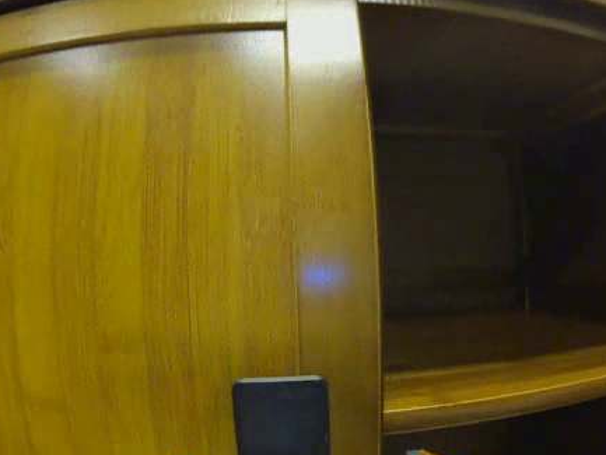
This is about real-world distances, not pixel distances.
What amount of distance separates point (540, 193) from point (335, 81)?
41.1 centimetres

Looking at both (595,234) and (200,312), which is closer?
(200,312)

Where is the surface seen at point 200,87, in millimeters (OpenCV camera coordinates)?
(-42, -67, 176)

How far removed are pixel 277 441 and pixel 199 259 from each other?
8.4 cm

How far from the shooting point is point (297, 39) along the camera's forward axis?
0.181 metres

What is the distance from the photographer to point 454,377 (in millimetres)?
226

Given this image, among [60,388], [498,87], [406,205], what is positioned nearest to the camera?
[60,388]

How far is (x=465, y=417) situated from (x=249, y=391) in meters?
0.106

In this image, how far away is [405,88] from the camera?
35.2 centimetres

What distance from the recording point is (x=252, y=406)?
0.447ft

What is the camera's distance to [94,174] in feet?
0.557

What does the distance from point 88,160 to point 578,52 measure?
0.293 meters

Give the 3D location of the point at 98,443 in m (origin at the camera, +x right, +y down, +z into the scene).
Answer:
(-0.090, 0.106, 0.160)

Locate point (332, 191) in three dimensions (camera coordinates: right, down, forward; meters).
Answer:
(0.012, -0.017, 0.178)

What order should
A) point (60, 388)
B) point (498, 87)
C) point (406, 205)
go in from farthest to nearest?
point (406, 205)
point (498, 87)
point (60, 388)

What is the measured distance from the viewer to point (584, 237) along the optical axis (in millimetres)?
404

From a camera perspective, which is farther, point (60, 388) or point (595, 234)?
point (595, 234)

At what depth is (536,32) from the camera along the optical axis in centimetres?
21.5

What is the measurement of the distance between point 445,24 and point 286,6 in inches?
3.83

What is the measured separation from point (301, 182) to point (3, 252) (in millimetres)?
134

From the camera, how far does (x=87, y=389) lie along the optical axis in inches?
6.40

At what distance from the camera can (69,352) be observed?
0.163 meters

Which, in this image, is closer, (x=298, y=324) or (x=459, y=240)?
(x=298, y=324)
